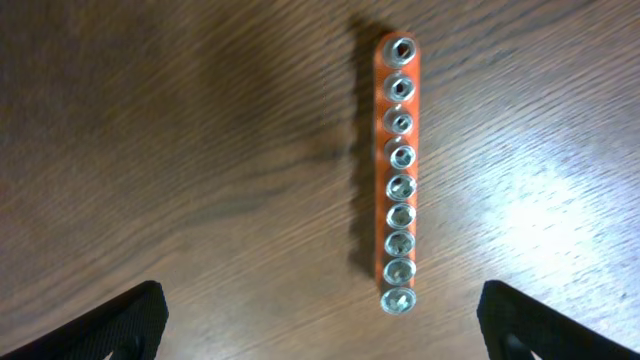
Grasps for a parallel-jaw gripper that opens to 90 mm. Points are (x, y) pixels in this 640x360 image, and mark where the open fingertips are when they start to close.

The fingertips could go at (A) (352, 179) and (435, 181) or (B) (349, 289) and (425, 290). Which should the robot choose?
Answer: A

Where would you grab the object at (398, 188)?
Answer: [[349, 181], [438, 178]]

